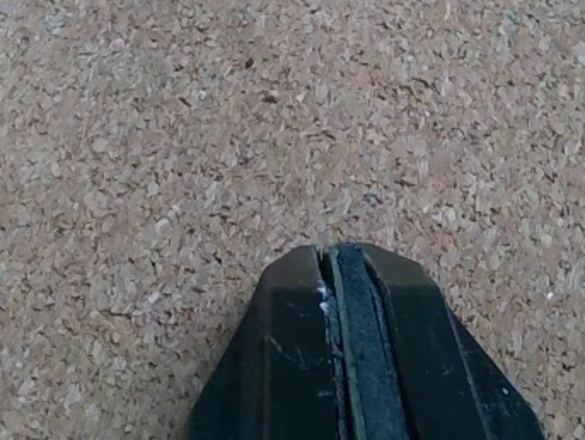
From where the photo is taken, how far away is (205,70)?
118mm

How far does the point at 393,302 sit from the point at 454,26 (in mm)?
63

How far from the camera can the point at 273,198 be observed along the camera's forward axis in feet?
0.360

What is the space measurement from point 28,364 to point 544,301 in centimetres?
7.9

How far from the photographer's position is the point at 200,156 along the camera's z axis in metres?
0.113

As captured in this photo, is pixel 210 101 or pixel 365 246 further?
pixel 210 101

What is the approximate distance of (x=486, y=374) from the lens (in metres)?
0.071

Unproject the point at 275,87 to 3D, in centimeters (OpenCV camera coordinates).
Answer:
(-0.3, -2.3, 11.7)

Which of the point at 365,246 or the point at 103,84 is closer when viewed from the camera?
the point at 365,246

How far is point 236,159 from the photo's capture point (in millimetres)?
112

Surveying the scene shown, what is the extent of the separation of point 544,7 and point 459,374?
0.081 metres

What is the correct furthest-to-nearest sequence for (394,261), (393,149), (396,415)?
(393,149) → (394,261) → (396,415)

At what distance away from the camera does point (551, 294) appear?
10.3 cm

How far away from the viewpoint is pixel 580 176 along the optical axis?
0.110m

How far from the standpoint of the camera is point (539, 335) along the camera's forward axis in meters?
0.101

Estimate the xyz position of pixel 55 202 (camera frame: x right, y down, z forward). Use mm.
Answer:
(-39, -3, 110)

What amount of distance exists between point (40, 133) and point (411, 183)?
64 mm

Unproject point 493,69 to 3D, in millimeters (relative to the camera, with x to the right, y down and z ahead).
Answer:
(35, -26, 117)

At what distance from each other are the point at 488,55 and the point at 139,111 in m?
0.062

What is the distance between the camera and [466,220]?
0.353ft

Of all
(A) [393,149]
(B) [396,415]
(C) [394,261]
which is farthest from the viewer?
(A) [393,149]

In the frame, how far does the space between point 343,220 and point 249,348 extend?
0.040 metres

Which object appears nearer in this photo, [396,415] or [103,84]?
[396,415]
